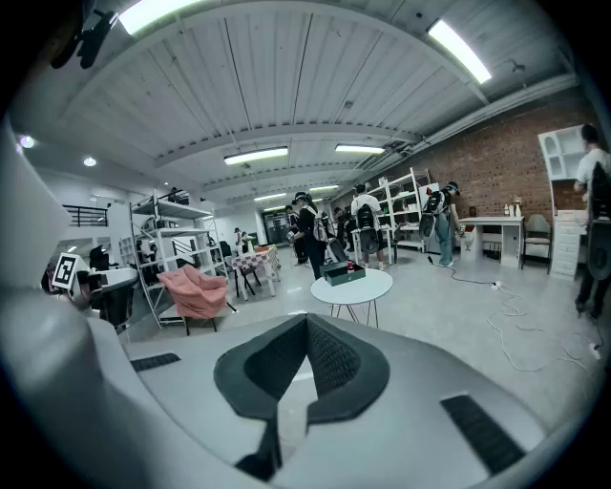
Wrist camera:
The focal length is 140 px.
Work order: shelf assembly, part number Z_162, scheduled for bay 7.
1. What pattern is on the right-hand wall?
Reddish-brown brickwork
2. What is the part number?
The part number is Z_162.
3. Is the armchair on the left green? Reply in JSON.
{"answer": "no"}
4. depth check: the surface at column 365, row 142 beyond the surface at column 226, row 229? Reply YES or NO.
NO
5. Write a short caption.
People wearing backpacks work among shelves and tables in a large, brightly lit room.
6. Camera distance of the table at column 352, row 288 (feet)?
approximately 2.6 feet
